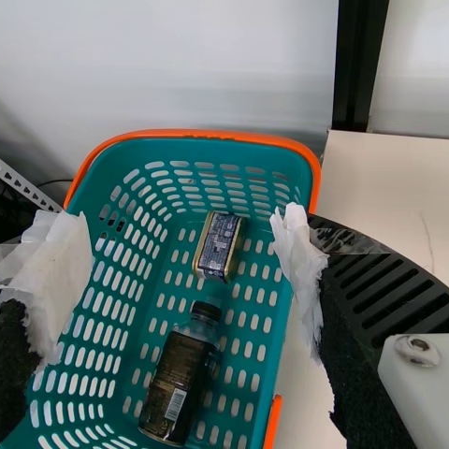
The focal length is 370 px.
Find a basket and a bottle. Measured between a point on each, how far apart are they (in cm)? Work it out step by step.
Basket: pixel (147, 187), depth ≈ 51.2 cm
Bottle: pixel (190, 351), depth ≈ 44.1 cm
Gap across the image ≈ 21.4 cm
Depth gap = 51.2 − 44.1 = 7.1 cm
Distance = √(gap across the image² + depth gap²) = √(21.4² + 7.1²) = 22.5 cm
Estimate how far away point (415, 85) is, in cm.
41.6
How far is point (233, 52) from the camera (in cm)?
45.5
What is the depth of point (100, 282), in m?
0.458
